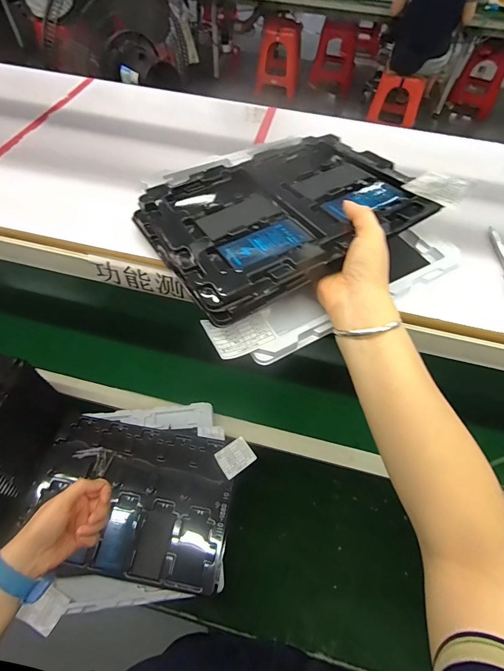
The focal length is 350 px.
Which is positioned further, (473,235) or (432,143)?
(432,143)

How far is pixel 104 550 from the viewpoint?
0.549 m

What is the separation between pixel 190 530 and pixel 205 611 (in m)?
0.138

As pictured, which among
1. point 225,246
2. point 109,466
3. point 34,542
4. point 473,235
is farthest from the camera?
point 109,466

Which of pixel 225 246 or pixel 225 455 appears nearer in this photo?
pixel 225 246

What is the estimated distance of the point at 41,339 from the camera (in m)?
0.835

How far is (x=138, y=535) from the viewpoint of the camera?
562 mm

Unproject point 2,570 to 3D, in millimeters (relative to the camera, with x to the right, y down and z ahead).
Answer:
(-262, 248, 369)

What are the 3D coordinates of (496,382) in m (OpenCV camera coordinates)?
(0.655, 0.126, 0.939)

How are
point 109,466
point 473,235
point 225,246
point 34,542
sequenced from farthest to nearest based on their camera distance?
1. point 109,466
2. point 473,235
3. point 34,542
4. point 225,246

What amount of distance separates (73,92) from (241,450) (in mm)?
687

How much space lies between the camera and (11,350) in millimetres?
810

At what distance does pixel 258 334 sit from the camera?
1.101 ft

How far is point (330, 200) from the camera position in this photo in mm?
376

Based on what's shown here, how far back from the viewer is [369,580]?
0.591 metres

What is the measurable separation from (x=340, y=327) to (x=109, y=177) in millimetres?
568

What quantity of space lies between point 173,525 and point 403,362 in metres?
0.472

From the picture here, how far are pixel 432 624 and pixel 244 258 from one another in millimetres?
331

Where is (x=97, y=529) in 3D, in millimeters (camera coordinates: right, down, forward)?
(-186, 234, 422)

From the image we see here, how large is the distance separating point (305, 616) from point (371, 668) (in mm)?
111

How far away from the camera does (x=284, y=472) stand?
2.215 feet

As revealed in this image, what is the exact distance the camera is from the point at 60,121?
0.567 meters
